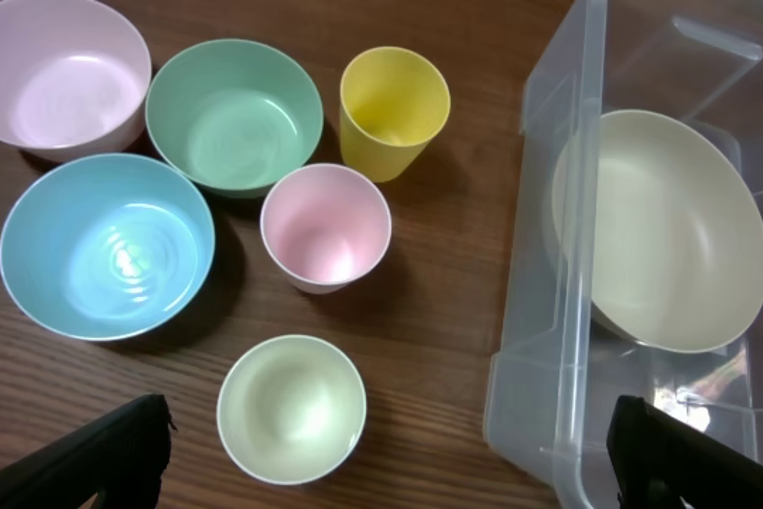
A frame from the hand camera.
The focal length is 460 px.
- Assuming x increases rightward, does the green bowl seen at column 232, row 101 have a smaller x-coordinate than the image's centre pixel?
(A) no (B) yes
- (B) yes
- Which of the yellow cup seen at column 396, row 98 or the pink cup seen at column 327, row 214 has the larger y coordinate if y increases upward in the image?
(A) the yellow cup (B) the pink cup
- (A) the yellow cup
